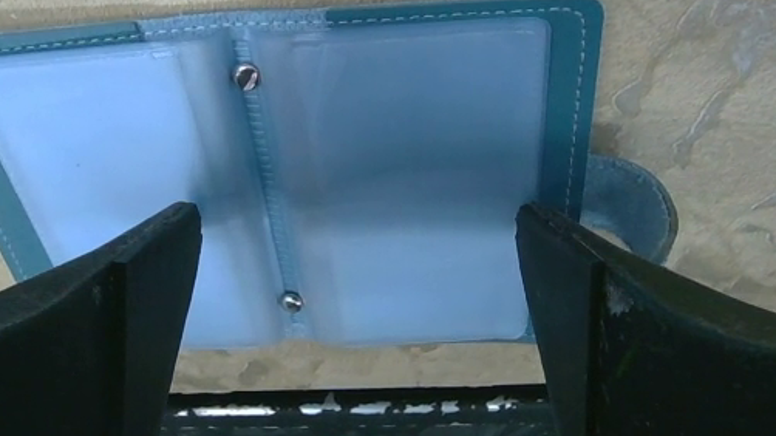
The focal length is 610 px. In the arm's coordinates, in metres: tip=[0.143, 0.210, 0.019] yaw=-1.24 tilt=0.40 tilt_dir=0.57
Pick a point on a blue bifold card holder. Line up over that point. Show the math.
Blue bifold card holder: pixel (357, 150)
Going straight down, the gripper lands at: (359, 207)
Offset right in the picture ~ -0.001 m
Offset up in the picture ~ 0.016 m
Picture right, in the arm's axes = (cos(yaw), sin(yaw)) = (cos(-1.24), sin(-1.24)) = (0.325, -0.946)
Picture up, in the arm's axes = (-sin(yaw), cos(yaw)) = (0.946, 0.325)
Move = offset right * picture right + offset up * picture up = -0.001 * (0.325, -0.946) + 0.016 * (0.946, 0.325) = (0.015, 0.006) m
Target = tip + move = (0.143, 0.210) + (0.015, 0.006) = (0.158, 0.216) m
Length of the move = sqrt(0.015**2 + 0.006**2) = 0.016 m
Lined up to begin with (within 0.02 m)? 0.016 < 0.02, so yes
